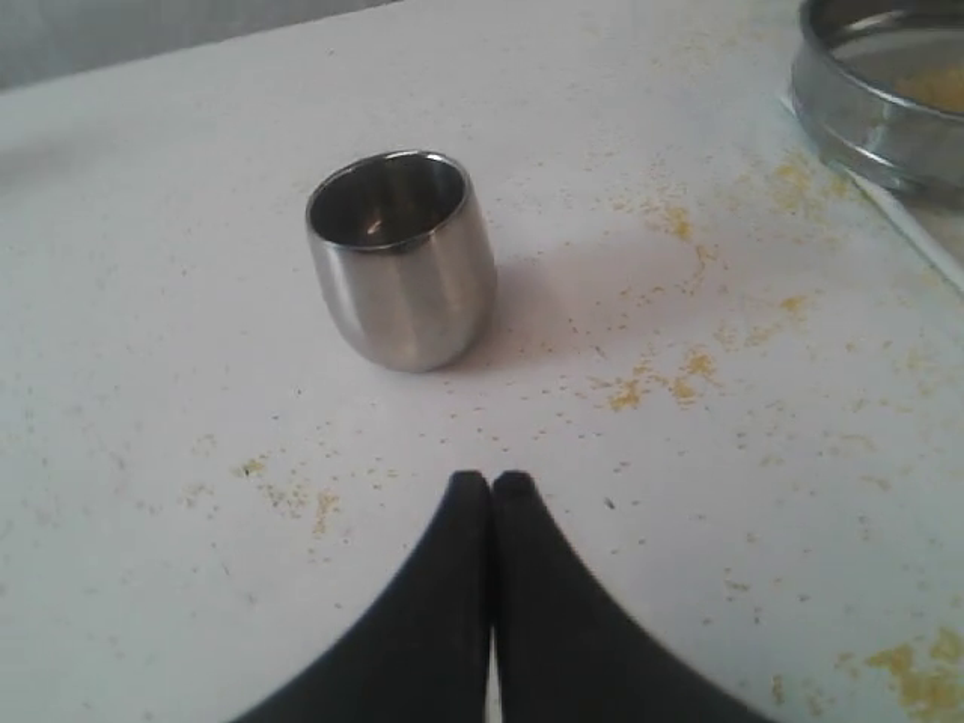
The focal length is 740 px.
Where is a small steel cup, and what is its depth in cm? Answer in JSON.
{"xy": [404, 258], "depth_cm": 27.4}
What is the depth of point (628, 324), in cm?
32.9
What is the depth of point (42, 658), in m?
0.260
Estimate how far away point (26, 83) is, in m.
0.719
